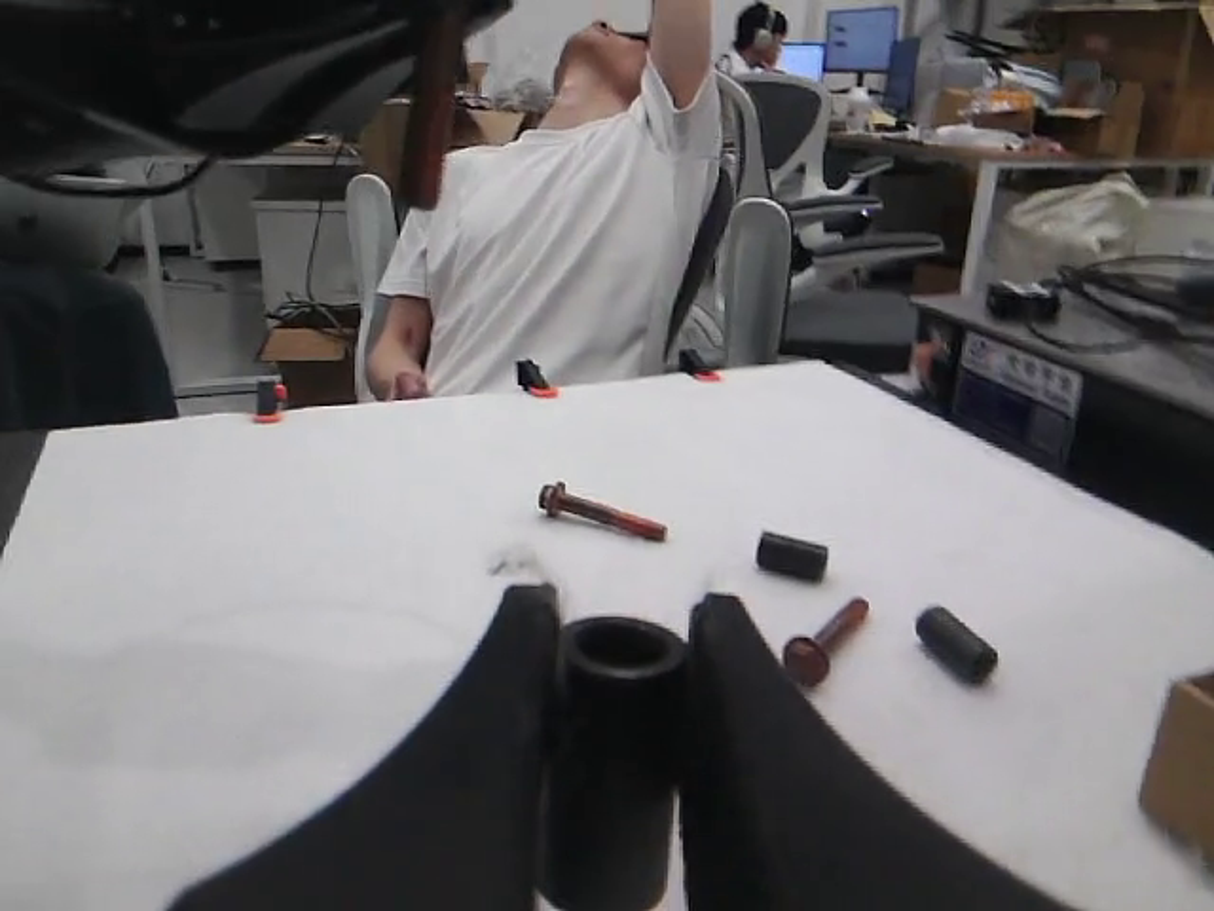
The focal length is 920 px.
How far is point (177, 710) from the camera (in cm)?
34.6
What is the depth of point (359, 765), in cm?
32.4
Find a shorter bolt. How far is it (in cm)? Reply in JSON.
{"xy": [826, 642], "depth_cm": 39.2}
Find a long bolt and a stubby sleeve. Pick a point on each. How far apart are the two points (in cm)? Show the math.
Long bolt: at (602, 509), depth ≈ 50.0 cm
Stubby sleeve: at (791, 555), depth ≈ 45.8 cm
Offset in the image plane ≈ 9.6 cm
Depth offset = 50.0 - 45.8 = 4.2 cm
Total distance = sqrt(offset in the image plane^2 + depth offset^2) = sqrt(9.6^2 + 4.2^2) = 10.5 cm
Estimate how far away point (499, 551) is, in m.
0.471
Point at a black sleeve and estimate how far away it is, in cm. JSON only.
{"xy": [617, 760], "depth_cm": 10.7}
